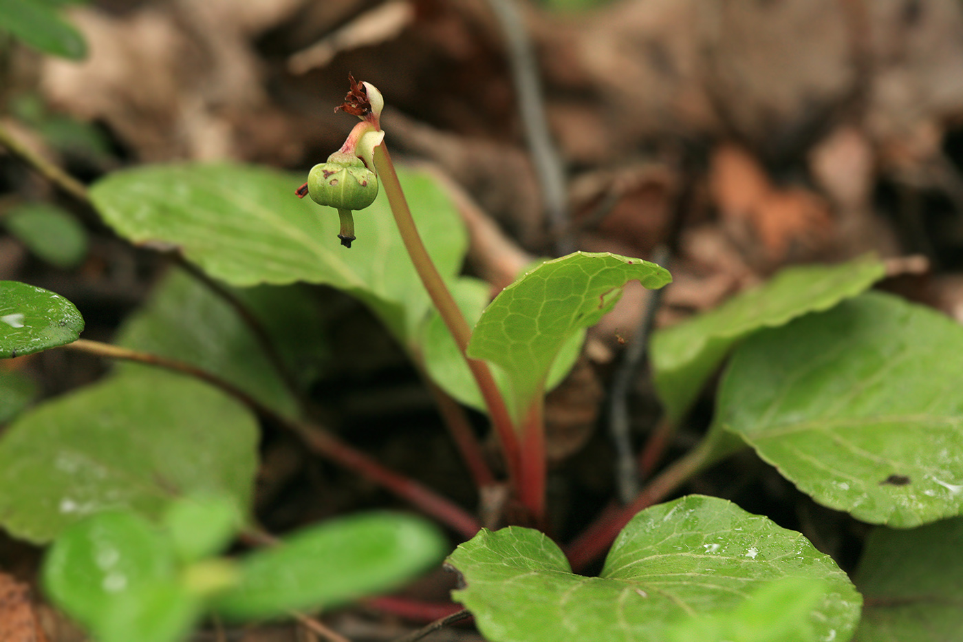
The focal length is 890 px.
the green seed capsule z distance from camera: 65 mm
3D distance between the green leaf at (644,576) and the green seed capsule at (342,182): 39 mm
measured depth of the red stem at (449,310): 79 mm
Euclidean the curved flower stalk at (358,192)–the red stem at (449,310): 17 mm
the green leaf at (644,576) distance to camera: 70 mm
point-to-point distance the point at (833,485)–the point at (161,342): 80 mm
